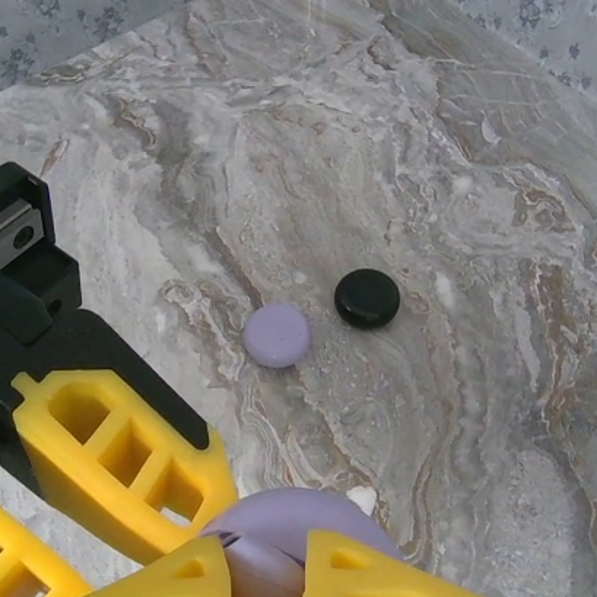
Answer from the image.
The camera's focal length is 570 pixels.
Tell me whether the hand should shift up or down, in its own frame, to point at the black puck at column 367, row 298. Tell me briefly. It's down.
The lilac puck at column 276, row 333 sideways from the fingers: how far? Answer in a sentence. The lateral move that lines the hand up with the lilac puck at column 276, row 333 is 12mm to the right.
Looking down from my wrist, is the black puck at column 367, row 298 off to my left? nope
